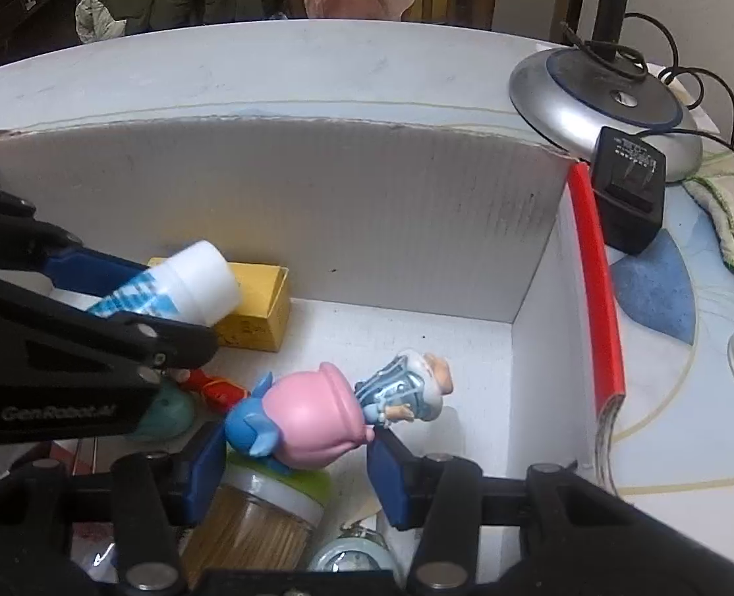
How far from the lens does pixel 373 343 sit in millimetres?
241

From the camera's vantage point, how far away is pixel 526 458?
18.2 centimetres

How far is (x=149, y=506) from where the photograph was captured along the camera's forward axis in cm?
6.9

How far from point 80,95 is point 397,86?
0.314 metres

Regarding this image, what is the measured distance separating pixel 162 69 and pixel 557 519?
496 millimetres

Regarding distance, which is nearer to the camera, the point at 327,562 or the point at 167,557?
the point at 167,557

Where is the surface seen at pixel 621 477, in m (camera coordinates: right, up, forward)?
(0.124, -0.082, 0.201)

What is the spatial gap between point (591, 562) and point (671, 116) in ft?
1.300

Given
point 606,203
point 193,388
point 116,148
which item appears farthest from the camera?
point 606,203

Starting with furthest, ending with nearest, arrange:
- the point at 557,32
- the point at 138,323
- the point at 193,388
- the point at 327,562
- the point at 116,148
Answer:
the point at 557,32 > the point at 193,388 > the point at 116,148 > the point at 327,562 > the point at 138,323

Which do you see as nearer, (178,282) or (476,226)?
(178,282)

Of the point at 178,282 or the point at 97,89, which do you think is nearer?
the point at 178,282

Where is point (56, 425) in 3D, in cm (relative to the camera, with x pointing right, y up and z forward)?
(-7.4, -3.1, 9.8)

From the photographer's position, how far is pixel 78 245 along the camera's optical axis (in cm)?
16.7

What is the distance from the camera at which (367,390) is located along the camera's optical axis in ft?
0.476

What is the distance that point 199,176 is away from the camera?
19.7 centimetres

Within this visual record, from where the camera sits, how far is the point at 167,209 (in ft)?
0.700

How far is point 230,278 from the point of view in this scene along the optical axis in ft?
0.623

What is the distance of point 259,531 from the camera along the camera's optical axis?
0.501 ft

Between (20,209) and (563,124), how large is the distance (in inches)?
13.81

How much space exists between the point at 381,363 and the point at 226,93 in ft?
0.937

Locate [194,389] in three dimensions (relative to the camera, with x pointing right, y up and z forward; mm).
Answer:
(-77, -41, 209)

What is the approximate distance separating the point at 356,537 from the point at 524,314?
0.125 m
